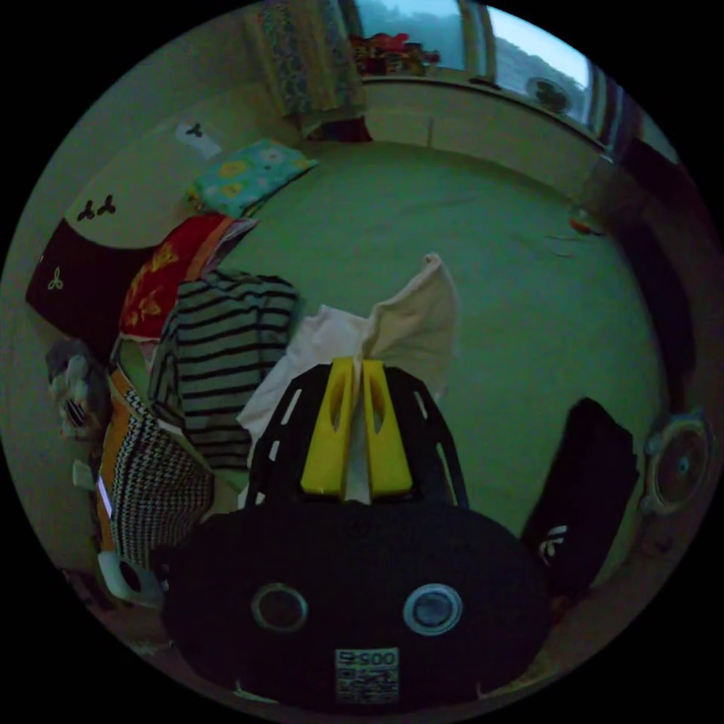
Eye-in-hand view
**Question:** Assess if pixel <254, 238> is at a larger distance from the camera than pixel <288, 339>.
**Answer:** Yes

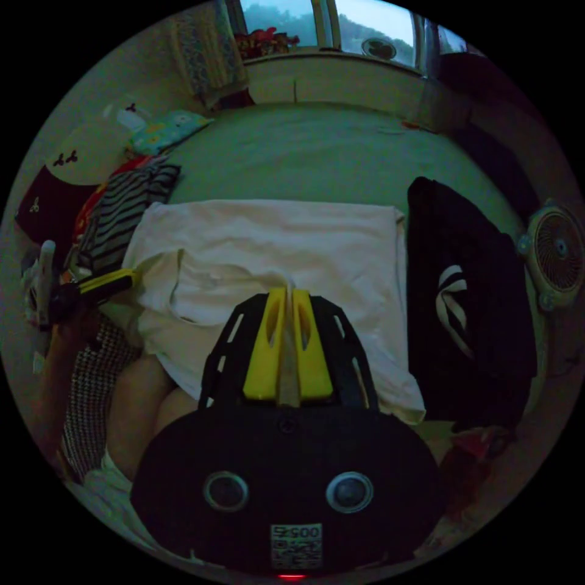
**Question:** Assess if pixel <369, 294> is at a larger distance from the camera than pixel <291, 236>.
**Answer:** No

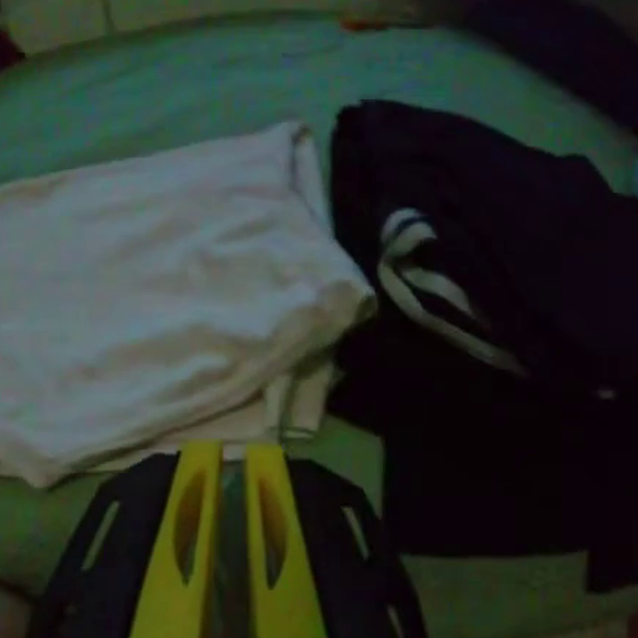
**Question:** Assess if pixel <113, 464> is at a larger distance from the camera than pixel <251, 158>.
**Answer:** No

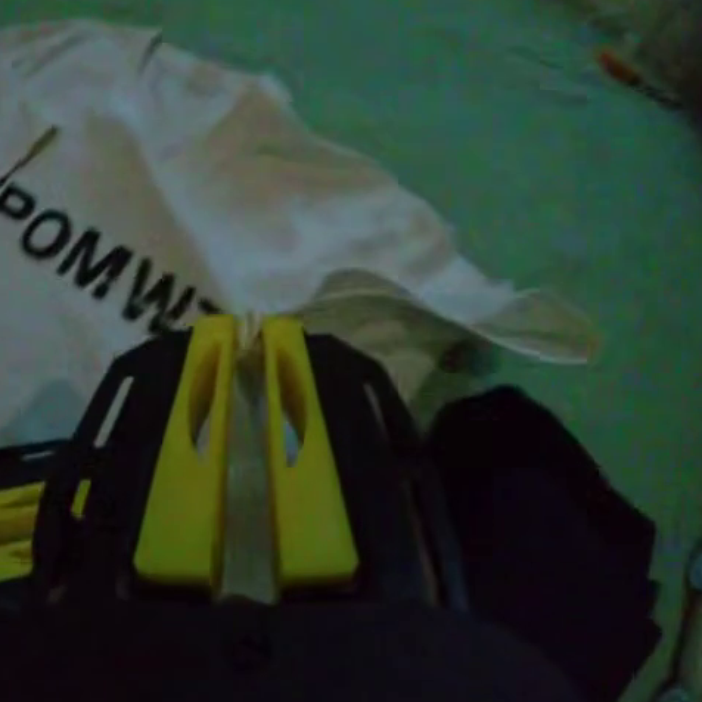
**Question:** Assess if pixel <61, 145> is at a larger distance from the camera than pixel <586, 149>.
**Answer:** No

